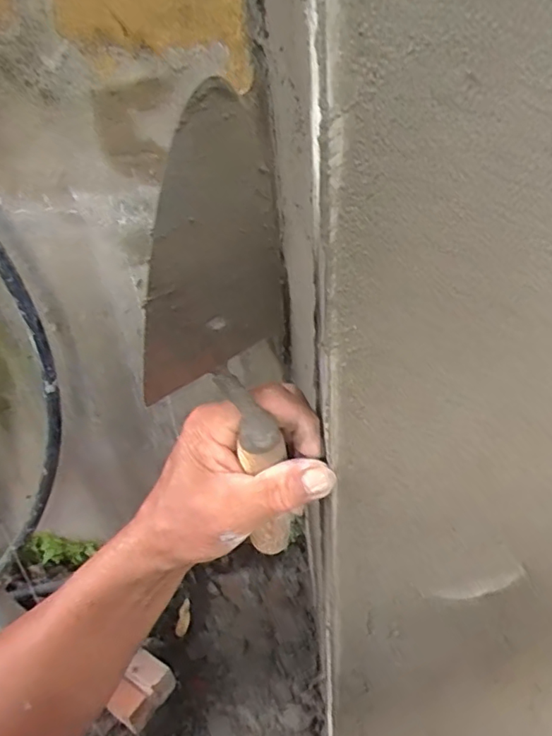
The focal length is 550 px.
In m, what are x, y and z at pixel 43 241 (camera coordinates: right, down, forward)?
(-0.300, -0.164, 0.717)

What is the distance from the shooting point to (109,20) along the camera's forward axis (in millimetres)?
583

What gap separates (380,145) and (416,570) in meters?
0.254

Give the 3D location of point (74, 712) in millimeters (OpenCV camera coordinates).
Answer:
(-131, 224, 361)

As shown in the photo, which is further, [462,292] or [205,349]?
[205,349]

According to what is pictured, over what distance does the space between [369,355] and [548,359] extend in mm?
75

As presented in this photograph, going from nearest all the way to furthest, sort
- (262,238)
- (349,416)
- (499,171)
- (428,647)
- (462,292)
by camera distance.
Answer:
(499,171) → (462,292) → (262,238) → (349,416) → (428,647)

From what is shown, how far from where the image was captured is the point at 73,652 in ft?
1.140

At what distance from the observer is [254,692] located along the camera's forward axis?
99.2 cm

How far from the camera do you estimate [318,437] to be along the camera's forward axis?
306 mm

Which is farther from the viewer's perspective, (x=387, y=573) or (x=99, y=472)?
(x=99, y=472)

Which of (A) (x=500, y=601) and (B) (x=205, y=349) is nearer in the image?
(B) (x=205, y=349)

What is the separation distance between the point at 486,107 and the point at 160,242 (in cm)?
12.0

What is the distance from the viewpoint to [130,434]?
0.958m

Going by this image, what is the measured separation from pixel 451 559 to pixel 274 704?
32.37 inches

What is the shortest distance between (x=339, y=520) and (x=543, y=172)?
0.207 meters

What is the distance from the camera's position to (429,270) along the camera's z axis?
0.217 metres

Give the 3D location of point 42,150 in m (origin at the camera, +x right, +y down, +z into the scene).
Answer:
(-0.277, -0.258, 0.658)

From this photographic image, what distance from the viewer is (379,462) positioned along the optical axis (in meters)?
0.284

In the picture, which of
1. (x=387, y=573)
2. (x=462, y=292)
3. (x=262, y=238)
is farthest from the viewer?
(x=387, y=573)

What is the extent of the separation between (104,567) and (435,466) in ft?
0.686

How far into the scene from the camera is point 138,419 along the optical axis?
0.942 m

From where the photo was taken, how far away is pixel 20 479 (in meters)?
1.045
